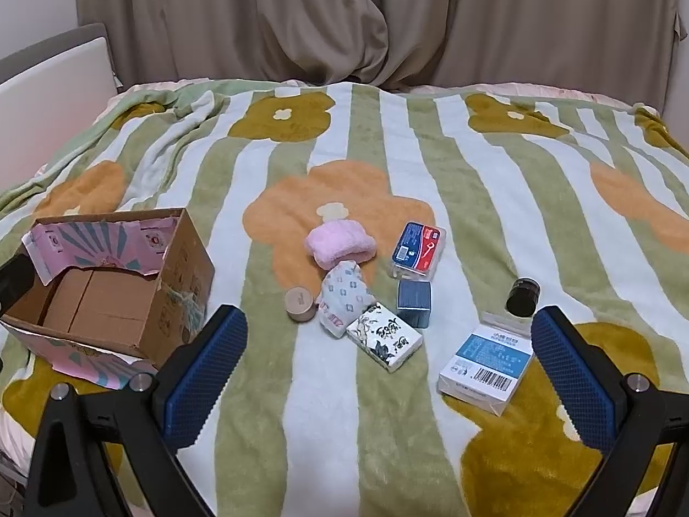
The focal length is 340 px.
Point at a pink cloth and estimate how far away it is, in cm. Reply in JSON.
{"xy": [336, 241], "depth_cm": 37.4}
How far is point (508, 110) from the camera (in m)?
0.788
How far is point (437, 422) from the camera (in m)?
0.241
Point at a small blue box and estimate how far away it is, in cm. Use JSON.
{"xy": [413, 300], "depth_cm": 33.6}
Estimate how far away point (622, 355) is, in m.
0.270
